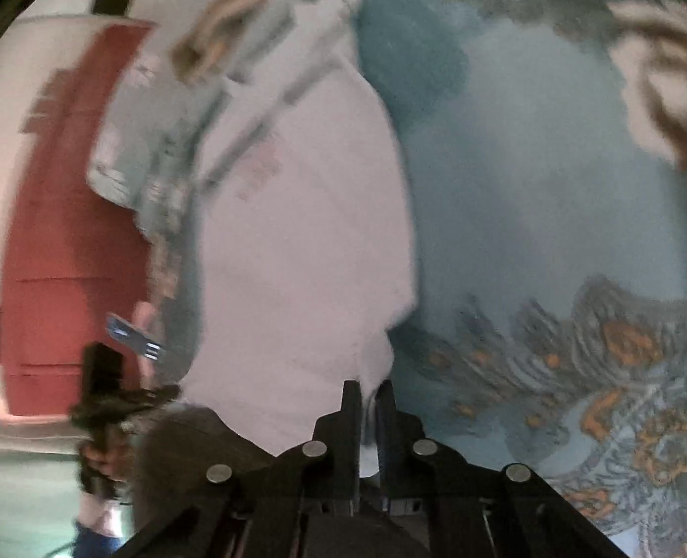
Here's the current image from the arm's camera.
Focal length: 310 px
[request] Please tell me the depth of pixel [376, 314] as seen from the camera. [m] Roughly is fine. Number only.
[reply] 0.17
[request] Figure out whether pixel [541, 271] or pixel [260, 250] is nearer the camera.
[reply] pixel [541, 271]
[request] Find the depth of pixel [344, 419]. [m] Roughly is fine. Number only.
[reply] 0.10
